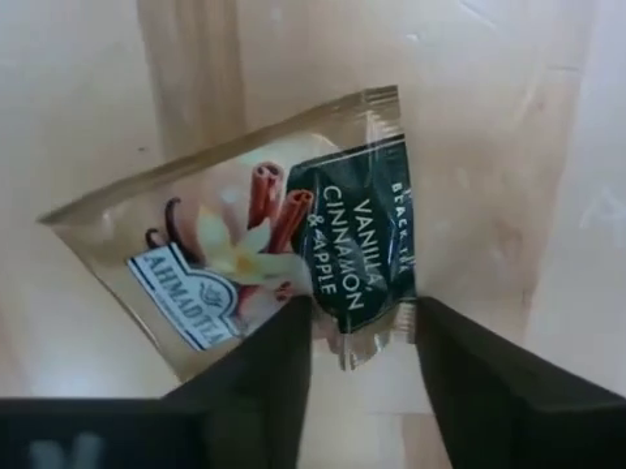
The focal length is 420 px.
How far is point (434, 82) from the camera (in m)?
0.075
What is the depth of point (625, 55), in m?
0.072
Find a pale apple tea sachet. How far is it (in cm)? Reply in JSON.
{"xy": [265, 220], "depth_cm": 8.0}
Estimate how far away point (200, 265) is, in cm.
8.4
